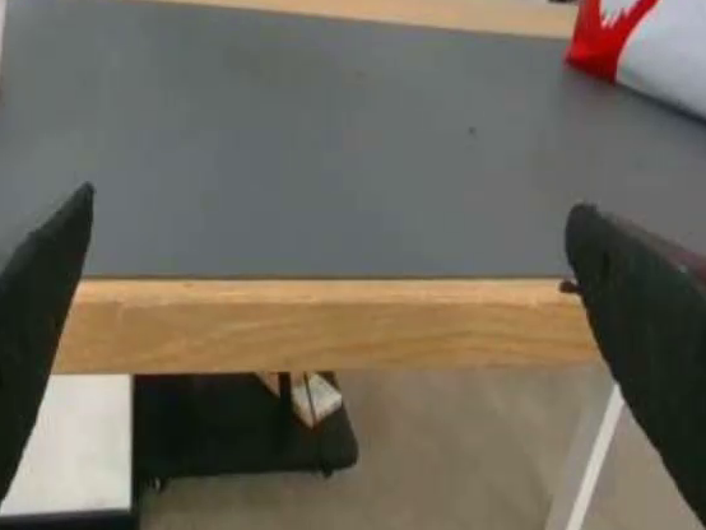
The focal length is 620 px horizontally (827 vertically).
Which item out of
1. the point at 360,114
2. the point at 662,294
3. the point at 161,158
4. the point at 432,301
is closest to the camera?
the point at 662,294

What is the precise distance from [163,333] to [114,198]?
0.059 metres

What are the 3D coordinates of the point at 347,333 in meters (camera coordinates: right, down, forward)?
(-0.003, 0.018, 0.230)

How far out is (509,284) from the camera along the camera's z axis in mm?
251

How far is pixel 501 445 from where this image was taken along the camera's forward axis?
1482 millimetres

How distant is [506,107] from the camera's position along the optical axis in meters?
0.429

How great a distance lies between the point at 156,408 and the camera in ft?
4.124

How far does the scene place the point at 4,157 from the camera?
250mm

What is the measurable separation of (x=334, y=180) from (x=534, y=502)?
1214 mm

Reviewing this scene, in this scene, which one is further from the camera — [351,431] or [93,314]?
[351,431]

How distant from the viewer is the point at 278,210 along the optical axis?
26.1 centimetres

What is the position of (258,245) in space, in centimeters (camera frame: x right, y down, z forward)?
(-3.7, -0.6, 23.7)

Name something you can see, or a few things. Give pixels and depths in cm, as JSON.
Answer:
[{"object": "mat", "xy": [280, 131], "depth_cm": 32.9}]

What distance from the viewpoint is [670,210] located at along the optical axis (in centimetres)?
32.7

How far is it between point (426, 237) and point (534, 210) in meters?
0.068

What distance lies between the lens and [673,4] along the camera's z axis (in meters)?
0.438

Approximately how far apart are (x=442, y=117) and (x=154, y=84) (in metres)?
0.176

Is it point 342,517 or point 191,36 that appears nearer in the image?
point 191,36
